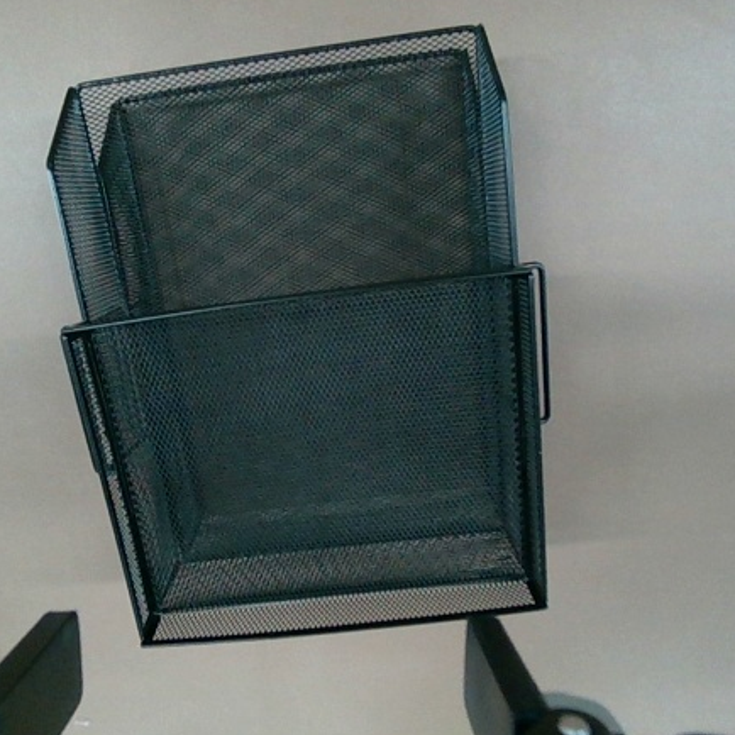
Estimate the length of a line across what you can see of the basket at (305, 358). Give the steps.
True size ≈ 34.7 cm
Opposite edges: (273, 55), (338, 627)
Size in pixels = √((338 - 273)² + (627 - 55)²) = 576 px
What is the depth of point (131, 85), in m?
0.40
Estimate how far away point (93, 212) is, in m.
0.39
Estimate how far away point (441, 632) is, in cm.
56.4
